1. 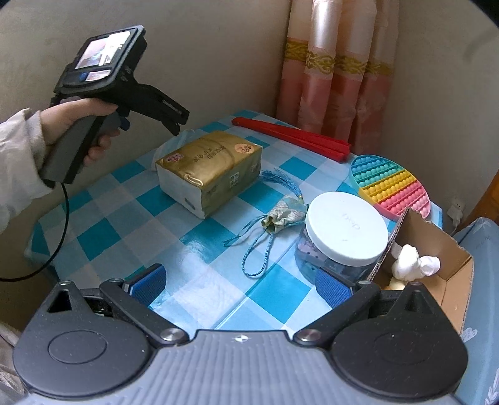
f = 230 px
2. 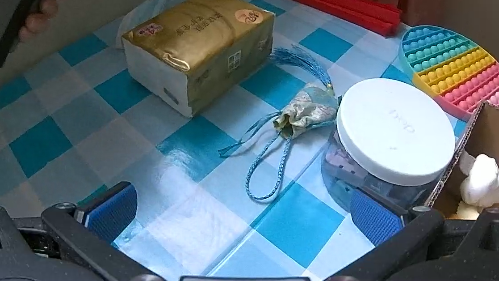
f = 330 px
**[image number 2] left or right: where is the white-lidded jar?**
right

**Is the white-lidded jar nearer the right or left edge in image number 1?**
right

